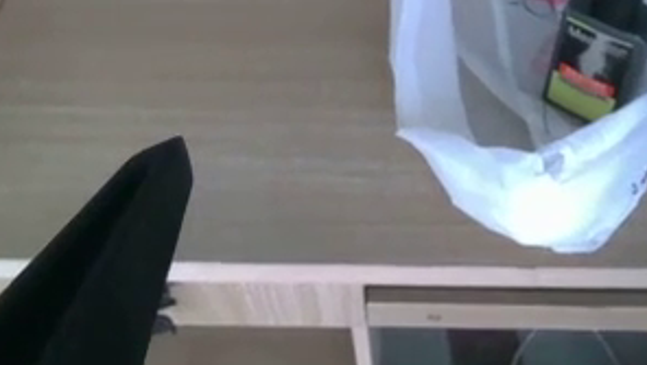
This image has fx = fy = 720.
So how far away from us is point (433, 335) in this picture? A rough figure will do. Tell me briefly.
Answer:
Point (433, 335) appears at a camera distance of 115 cm.
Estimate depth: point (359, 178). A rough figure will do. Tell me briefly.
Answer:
By my estimate, point (359, 178) is 51 cm from the camera.
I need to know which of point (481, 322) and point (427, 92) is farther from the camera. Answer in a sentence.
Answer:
Looking at point (481, 322) and point (427, 92), the one further back is point (481, 322).
